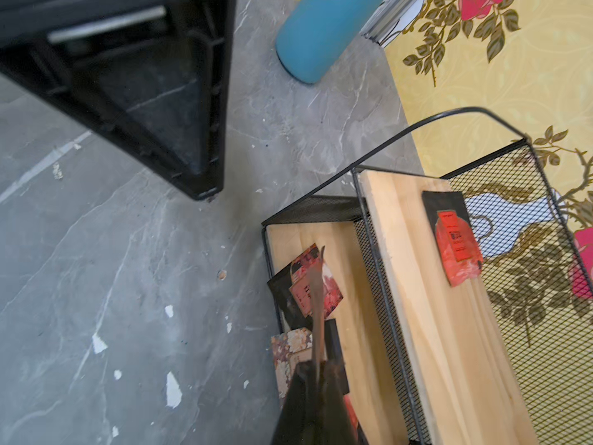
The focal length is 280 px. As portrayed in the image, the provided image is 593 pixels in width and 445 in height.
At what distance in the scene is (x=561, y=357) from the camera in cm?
50.3

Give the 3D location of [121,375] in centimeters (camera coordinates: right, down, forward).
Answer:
(-14.1, 11.6, 23.7)

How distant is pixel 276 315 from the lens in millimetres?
331

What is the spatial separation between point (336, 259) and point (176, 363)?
0.225 m

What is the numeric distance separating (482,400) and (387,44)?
0.755 m

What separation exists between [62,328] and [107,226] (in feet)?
0.270

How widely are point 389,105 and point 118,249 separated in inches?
24.14

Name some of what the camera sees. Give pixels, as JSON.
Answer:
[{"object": "thin dark sachet", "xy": [316, 312]}]

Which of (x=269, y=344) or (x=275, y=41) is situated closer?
(x=269, y=344)

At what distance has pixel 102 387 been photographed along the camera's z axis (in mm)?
228

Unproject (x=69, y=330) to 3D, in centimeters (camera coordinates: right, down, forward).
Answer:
(-17.5, 7.8, 22.7)

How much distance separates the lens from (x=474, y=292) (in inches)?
10.81

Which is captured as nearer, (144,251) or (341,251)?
(144,251)

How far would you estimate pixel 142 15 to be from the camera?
73mm

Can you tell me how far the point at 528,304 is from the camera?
1.756ft

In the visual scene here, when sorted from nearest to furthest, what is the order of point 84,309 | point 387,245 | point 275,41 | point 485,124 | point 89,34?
point 89,34 → point 387,245 → point 84,309 → point 275,41 → point 485,124

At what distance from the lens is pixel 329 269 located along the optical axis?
0.379 meters

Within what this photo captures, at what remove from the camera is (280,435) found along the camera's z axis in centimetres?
6.5
